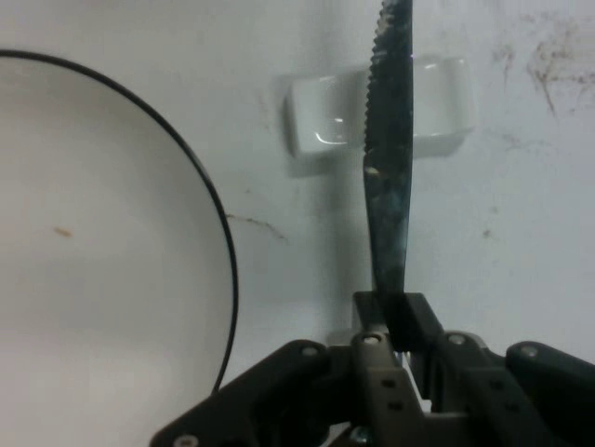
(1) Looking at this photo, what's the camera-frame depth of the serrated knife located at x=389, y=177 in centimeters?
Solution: 17.8cm.
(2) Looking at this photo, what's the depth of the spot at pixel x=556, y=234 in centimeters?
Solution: 23.7cm.
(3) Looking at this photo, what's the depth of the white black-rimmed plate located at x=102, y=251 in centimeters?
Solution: 23.2cm.
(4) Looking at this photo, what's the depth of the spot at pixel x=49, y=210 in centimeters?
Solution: 23.2cm.
